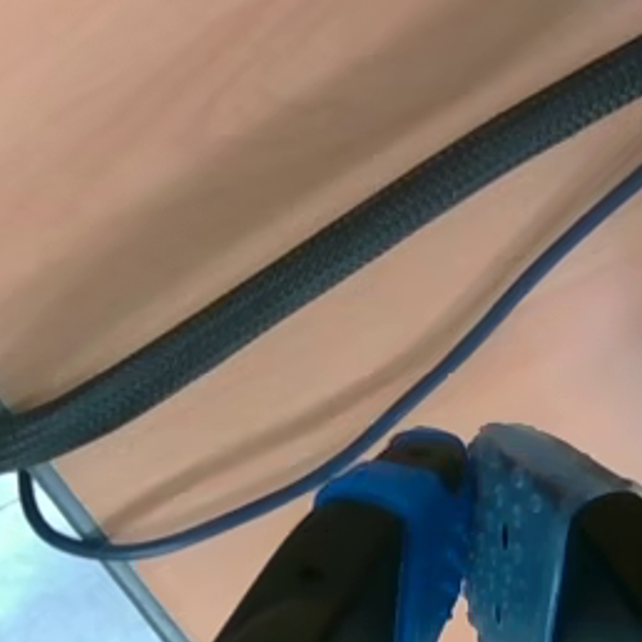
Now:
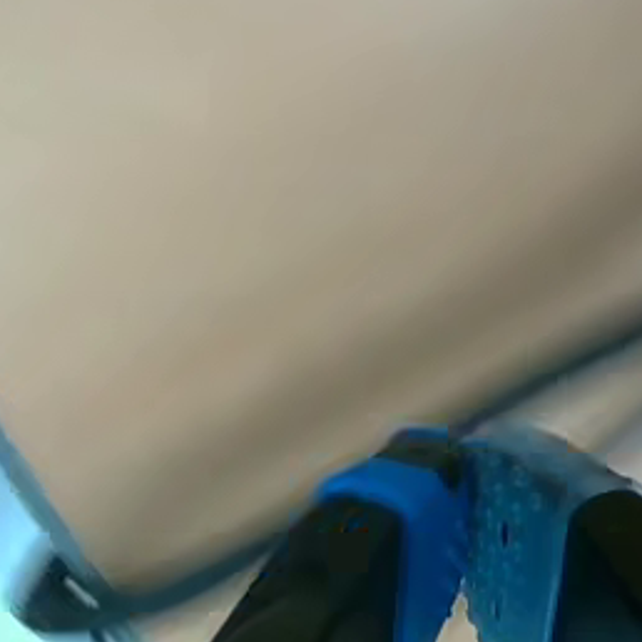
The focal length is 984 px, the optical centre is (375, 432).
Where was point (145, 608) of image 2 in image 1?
[53, 429]
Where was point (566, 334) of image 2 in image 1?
[505, 108]
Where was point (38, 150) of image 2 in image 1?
out of view
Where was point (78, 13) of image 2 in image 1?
out of view
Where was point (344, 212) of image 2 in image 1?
out of view
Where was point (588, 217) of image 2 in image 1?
out of view
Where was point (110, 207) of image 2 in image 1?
out of view
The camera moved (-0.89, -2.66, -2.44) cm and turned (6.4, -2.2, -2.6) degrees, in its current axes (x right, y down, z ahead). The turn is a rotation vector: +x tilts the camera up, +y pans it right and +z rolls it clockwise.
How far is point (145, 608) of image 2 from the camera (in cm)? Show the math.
Match in image 1: (53, 429)
Lens distortion: small
Corrected for the turn = (53, 429) rotated by (-6.4, 2.2, 2.6) degrees = (91, 525)
Parallax in y = 525 - 608 = -83 px
Pixels from centre = 525 - 432 = 93 px
Depth = (focal length * move down - pixels from centre * move ahead) / parallax = (984 * (-2.66) - 93 * (-2.44)) / (-83) = (-2617.44 - (-226.92)) / (-83) = -2390.52 / (-83) = 28.8 cm
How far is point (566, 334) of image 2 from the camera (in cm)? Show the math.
Match in image 1: (505, 108)
Lens distortion: small
Corrected for the turn = (505, 108) rotated by (-6.4, 2.2, 2.6) degrees = (551, 231)
Parallax in y = 231 - 334 = -103 px
Pixels from centre = 231 - 432 = -201 px
Depth = (focal length * move down - pixels from centre * move ahead) / parallax = (984 * (-2.66) - (-201) * (-2.44)) / (-103) = (-2617.44 - 490.44) / (-103) = -3107.88 / (-103) = 30.2 cm
